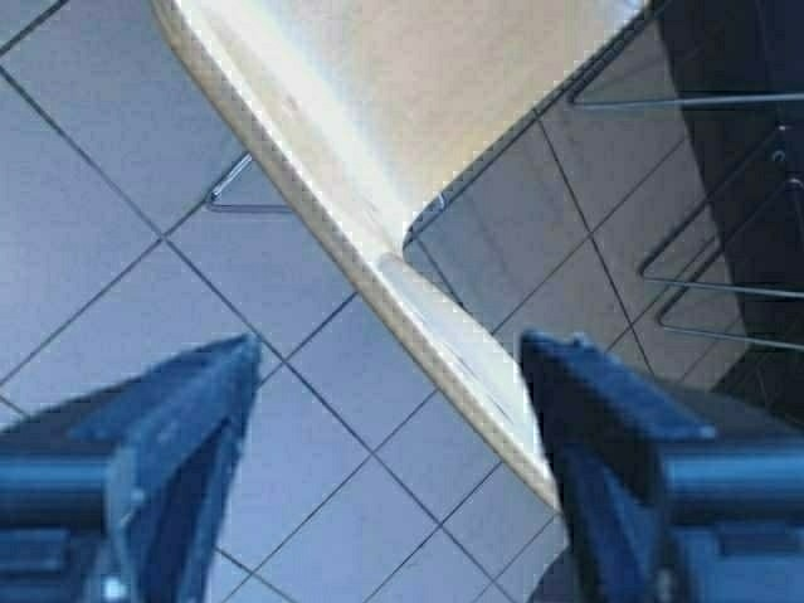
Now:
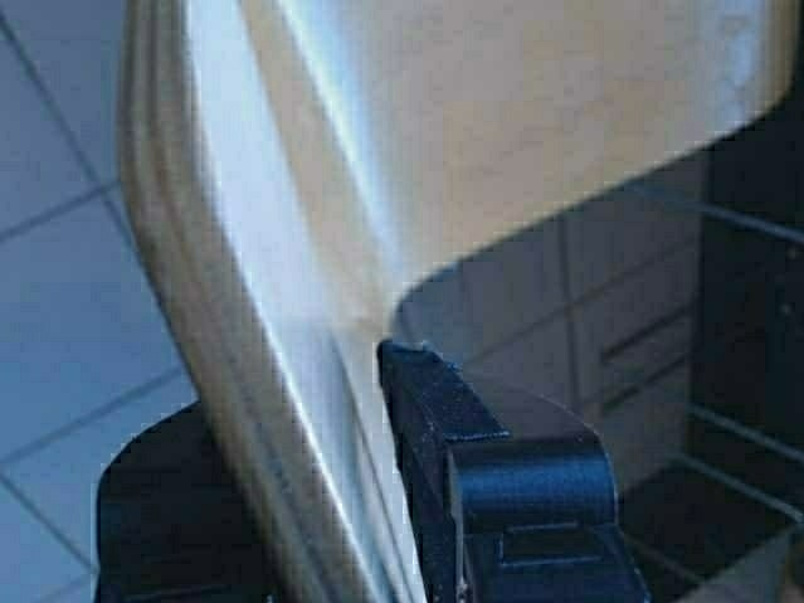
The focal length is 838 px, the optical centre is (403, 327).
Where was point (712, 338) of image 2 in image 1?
[738, 225]
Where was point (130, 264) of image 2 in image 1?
[197, 293]
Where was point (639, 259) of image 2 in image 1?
[639, 170]
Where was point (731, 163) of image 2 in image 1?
[694, 58]
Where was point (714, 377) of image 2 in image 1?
[752, 262]
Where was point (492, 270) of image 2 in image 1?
[506, 216]
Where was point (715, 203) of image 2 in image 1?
[692, 99]
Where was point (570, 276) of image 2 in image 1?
[579, 202]
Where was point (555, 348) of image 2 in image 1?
[589, 273]
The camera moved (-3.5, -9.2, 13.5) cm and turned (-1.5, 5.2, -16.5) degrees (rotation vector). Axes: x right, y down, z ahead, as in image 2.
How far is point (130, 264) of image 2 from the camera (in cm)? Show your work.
Match in image 1: (197, 293)
Lens distortion: small
Without the rotation = (197, 293) rotated by (1.5, -5.2, 16.5) degrees = (137, 200)
Shift in y = 200 − 264 = -64 px
Pixels from centre = 200 − 327 = -127 px
Depth = (focal length × move down − pixels from centre × move ahead) ÷ shift = (838 × (-9.2) − (-127) × 13.5) ÷ (-64) = (-7709.6 − (-1714.5)) ÷ (-64) = -5995.1 ÷ (-64) = 93.7 cm
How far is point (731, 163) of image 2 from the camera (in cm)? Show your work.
Match in image 1: (694, 58)
Lens distortion: small
Without the rotation = (694, 58) rotated by (1.5, -5.2, 16.5) degrees = (679, 124)
Shift in x = 679 − 731 = -52 px
Pixels from centre = 679 − 403 = 276 px
Depth = (focal length × move right − pixels from centre × move ahead) ÷ shift = (838 × (-3.5) − 276 × 13.5) ÷ (-52) = (-2933 − 3726) ÷ (-52) = -6659 ÷ (-52) = 128.1 cm
